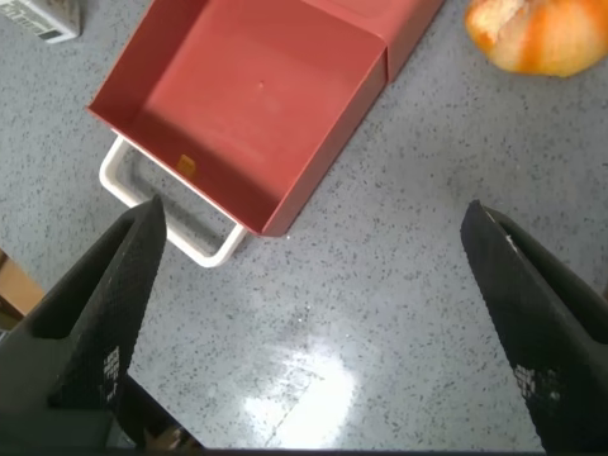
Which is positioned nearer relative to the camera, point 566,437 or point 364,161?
point 566,437

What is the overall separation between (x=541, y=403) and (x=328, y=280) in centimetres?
26.4

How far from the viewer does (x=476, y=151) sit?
0.34 m

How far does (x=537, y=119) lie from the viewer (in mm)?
329

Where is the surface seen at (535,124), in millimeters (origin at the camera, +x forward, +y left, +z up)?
(329, -179, 80)

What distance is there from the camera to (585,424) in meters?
0.07

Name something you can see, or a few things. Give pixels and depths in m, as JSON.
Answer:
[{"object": "open tray", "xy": [247, 114], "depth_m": 0.380}]

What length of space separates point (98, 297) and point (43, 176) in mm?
419

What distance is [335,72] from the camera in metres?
0.36

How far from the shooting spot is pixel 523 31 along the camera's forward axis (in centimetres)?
30.3

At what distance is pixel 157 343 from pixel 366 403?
0.645ft

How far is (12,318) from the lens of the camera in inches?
18.91

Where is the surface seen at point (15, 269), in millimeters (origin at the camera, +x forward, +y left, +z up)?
(492, 361, -52)

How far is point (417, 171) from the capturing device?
344mm

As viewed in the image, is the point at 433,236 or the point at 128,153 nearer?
the point at 433,236

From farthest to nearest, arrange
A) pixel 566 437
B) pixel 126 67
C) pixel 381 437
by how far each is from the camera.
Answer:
pixel 126 67, pixel 381 437, pixel 566 437

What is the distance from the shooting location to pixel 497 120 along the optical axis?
0.34 metres

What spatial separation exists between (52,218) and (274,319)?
26.2cm
